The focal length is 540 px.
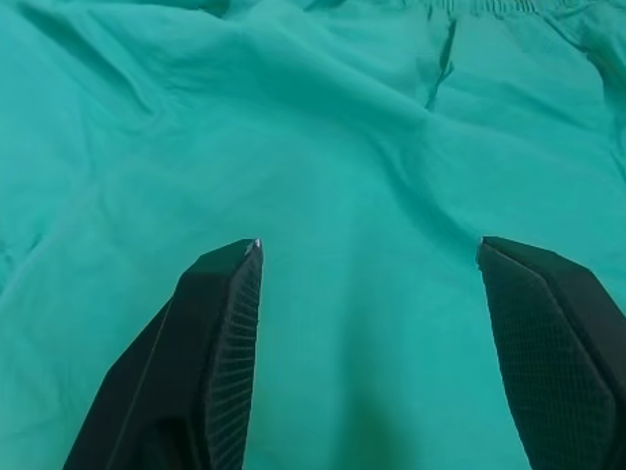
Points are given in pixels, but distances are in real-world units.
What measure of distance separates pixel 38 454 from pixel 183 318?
9.6 cm

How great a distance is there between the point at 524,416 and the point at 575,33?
0.770 feet

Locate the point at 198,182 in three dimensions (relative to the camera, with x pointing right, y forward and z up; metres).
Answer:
(-0.040, 0.191, 0.019)

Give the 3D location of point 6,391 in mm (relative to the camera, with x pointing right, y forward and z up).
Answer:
(-83, 147, -42)

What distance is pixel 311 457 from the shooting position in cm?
14.8

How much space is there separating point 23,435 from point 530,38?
0.253 meters

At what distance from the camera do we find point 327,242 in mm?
186

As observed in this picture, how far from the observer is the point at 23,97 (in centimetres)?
20.6

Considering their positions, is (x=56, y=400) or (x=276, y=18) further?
(x=276, y=18)

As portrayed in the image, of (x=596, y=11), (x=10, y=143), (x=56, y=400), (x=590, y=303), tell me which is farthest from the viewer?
(x=596, y=11)

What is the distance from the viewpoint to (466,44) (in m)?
0.239

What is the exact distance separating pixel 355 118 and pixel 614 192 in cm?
11.2

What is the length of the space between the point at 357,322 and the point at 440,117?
0.302ft

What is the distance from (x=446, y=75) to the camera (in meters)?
0.228

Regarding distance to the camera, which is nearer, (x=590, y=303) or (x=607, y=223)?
(x=590, y=303)

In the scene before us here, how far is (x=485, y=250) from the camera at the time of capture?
0.104m

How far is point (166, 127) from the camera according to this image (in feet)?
0.674

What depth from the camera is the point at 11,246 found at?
176 mm

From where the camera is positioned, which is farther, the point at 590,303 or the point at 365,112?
the point at 365,112

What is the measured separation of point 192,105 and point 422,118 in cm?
9.1

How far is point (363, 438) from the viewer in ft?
0.499

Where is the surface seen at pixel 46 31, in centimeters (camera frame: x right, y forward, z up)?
(-11.0, 21.8, 8.4)

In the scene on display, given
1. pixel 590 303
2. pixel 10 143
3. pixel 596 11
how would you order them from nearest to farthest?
pixel 590 303, pixel 10 143, pixel 596 11
